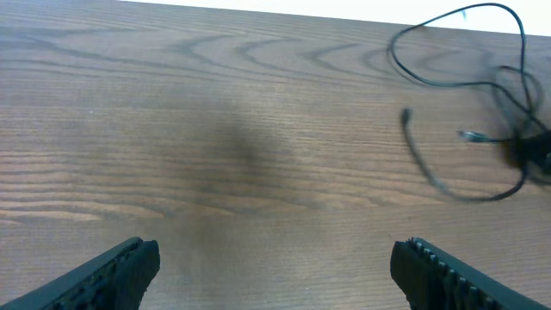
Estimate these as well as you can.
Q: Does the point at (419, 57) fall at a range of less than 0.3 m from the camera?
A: nope
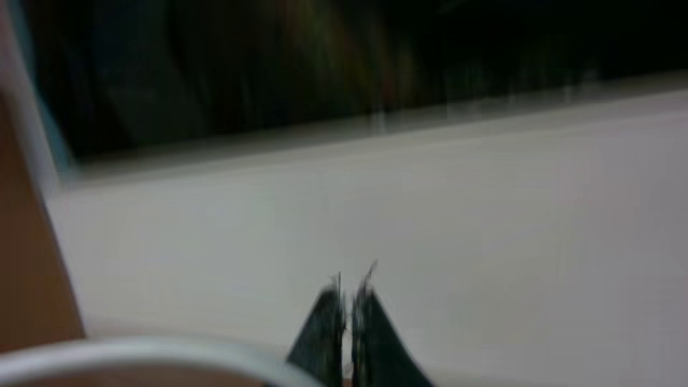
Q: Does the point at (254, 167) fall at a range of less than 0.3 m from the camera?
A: nope
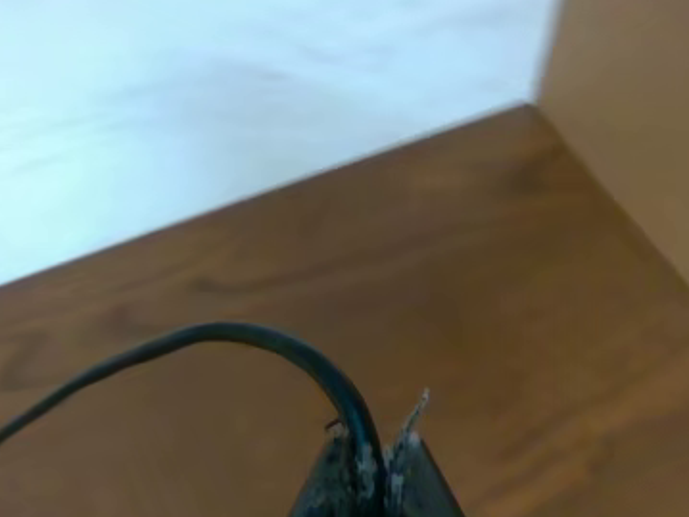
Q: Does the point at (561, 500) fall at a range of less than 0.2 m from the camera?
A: nope
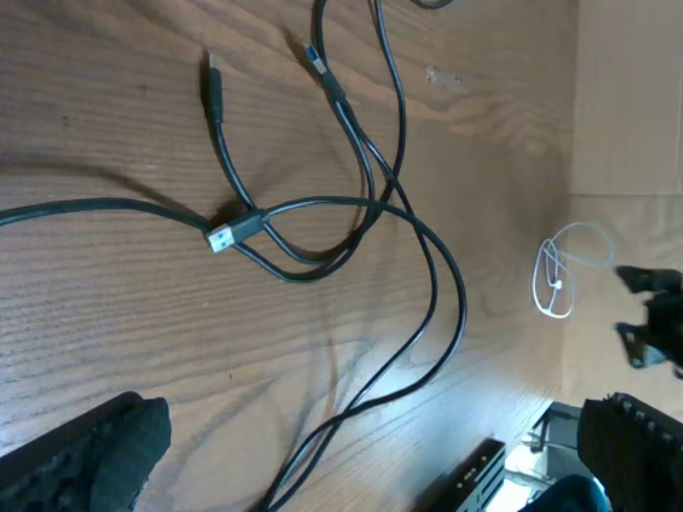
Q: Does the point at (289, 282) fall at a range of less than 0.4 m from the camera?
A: yep
